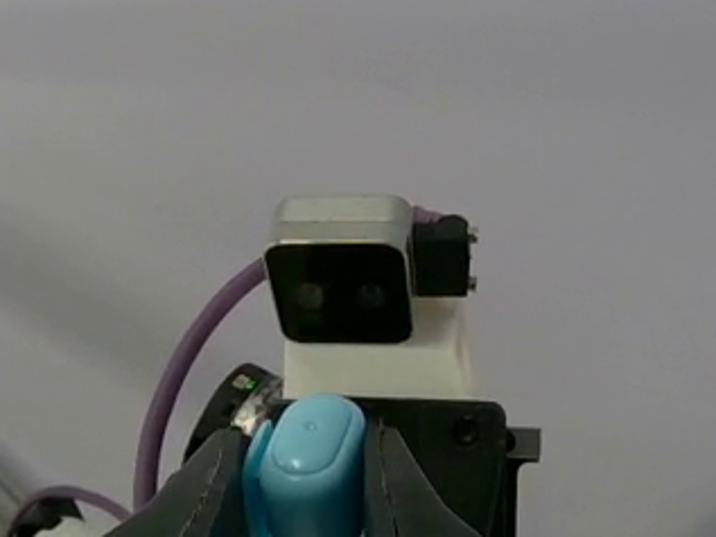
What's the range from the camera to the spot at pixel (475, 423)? Around 24.3 centimeters.
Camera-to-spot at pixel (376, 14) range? Around 63.0 centimeters.
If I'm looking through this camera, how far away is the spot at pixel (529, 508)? Around 71.0 centimeters.
